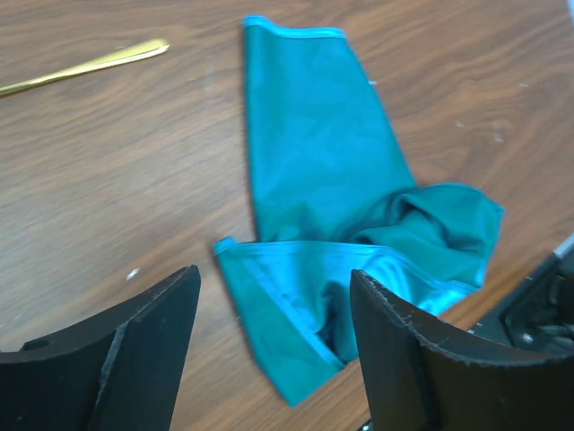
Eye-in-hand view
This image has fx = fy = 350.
Query: How far to the side of the end effector does the teal cloth napkin at pixel [342, 206] lie? I need it in metres. Just the number. Count right as positive.
Result: 0.053
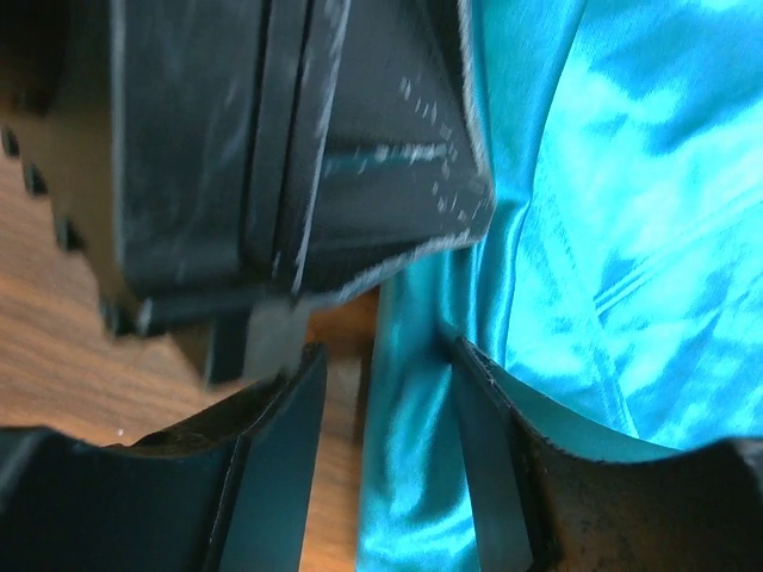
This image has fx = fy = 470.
Query: How far to the side of the end effector does the cloth at pixel [610, 286] lie? I need it in metres. Just the number. Use signs: + is right.
Result: 0.075
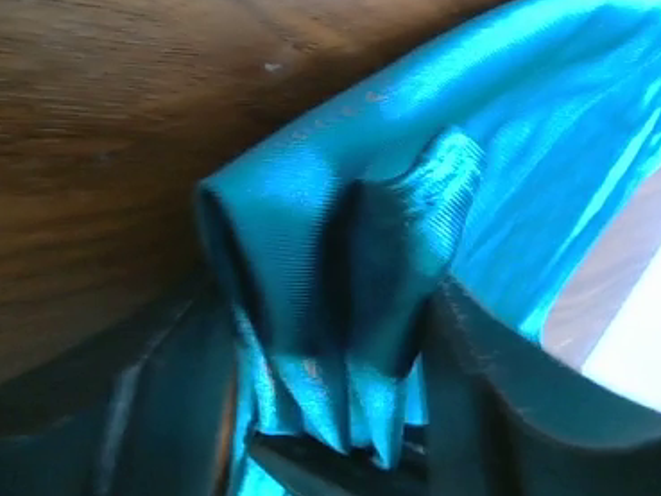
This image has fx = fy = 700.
Query: How far to the side of the end effector does the cloth at pixel [369, 219] lie? I need it in metres. Just the number. Positive means right.
Result: 0.009
